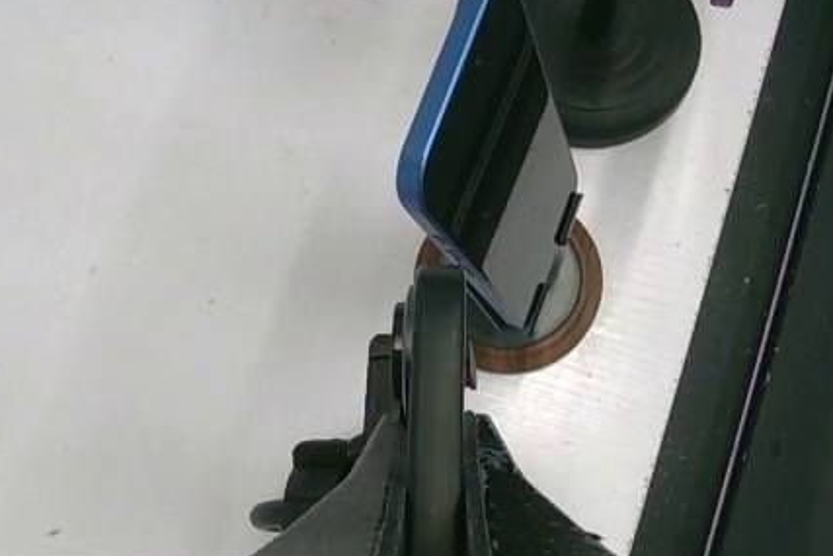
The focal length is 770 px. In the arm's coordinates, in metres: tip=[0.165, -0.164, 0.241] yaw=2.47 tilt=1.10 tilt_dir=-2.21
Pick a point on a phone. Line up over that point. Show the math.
Phone: pixel (486, 166)
Where the gripper would land: (441, 431)
Gap right in the image ≈ 0.009 m
Gap up in the image ≈ 0.084 m
Image right, in the arm's axes = (cos(yaw), sin(yaw)) = (cos(2.47), sin(2.47)) = (-0.783, 0.622)
Image up, in the arm's axes = (-sin(yaw), cos(yaw)) = (-0.622, -0.783)
Move = gap right × image right + gap up × image up = 0.009 × (-0.783, 0.622) + 0.084 × (-0.622, -0.783) = (-0.059, -0.060) m
Goal = tip + move = (0.165, -0.164) + (-0.059, -0.060) = (0.106, -0.224) m
Distance to move = √((-0.059)² + (-0.060)²) = 0.084 m
Lined up before moving (within 0.02 m)? 0.084 ≥ 0.02, so no
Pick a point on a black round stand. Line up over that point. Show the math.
Black round stand: pixel (615, 28)
Where the gripper would land: (441, 431)
Gap right in the image ≈ 0.074 m
Gap up in the image ≈ 0.222 m
Image right, in the arm's axes = (cos(yaw), sin(yaw)) = (cos(2.47), sin(2.47)) = (-0.783, 0.622)
Image up, in the arm's axes = (-sin(yaw), cos(yaw)) = (-0.622, -0.783)
Move = gap right × image right + gap up × image up = 0.074 × (-0.783, 0.622) + 0.222 × (-0.622, -0.783) = (-0.196, -0.128) m
Goal = tip + move = (0.165, -0.164) + (-0.196, -0.128) = (-0.031, -0.292) m
Distance to move = √((-0.196)² + (-0.128)²) = 0.234 m
Lined up before moving (within 0.02 m)? 0.234 ≥ 0.02, so no
